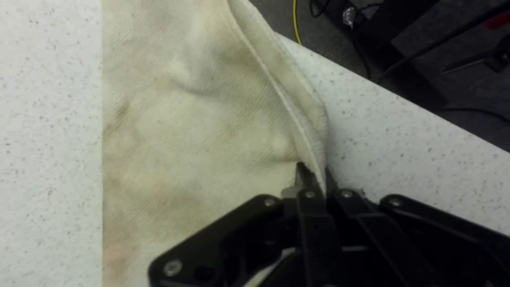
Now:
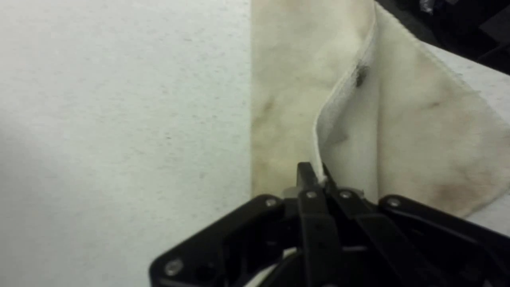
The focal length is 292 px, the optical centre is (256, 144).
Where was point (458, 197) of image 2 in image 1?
hidden
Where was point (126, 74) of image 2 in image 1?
out of view
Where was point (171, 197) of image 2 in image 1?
[11, 220]
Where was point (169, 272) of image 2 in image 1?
on the gripper
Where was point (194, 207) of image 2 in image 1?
[40, 232]
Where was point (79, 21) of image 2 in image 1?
out of view
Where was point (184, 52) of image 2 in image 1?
[29, 37]
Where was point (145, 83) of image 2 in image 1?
out of view
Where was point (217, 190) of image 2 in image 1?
[69, 210]
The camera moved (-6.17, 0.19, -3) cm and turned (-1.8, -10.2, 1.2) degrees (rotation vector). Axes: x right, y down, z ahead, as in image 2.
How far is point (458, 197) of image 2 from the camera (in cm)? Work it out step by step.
Same point in image 1: hidden, so can't triangulate
Estimated depth ≈ 20.0 cm
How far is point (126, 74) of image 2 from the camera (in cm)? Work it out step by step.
Same point in image 1: out of view, so can't triangulate
Estimated depth ≈ 29.0 cm
